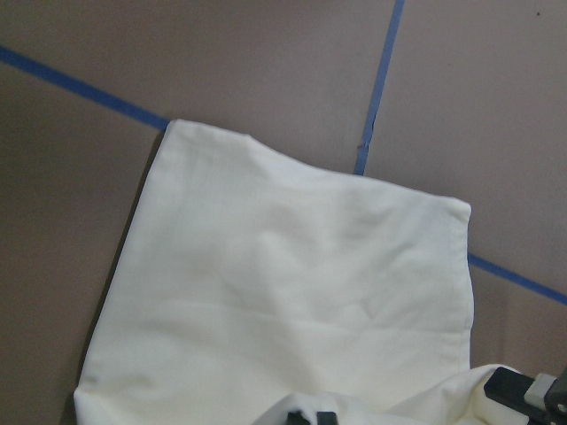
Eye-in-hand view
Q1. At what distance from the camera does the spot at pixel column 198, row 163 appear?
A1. approx. 309 millimetres

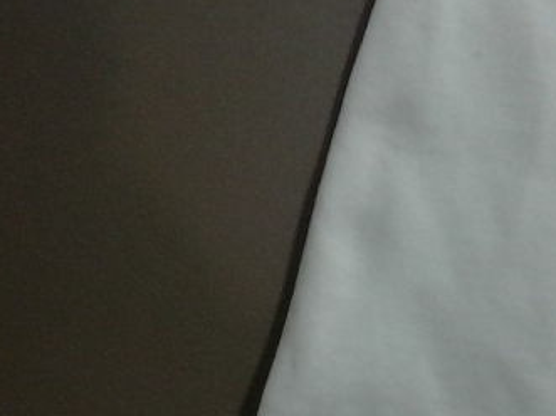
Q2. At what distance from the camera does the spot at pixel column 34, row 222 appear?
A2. approx. 162 millimetres

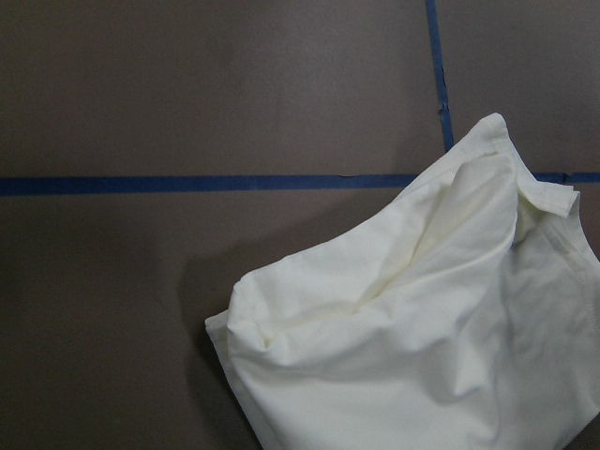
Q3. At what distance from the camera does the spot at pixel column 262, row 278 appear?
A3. approx. 272 millimetres

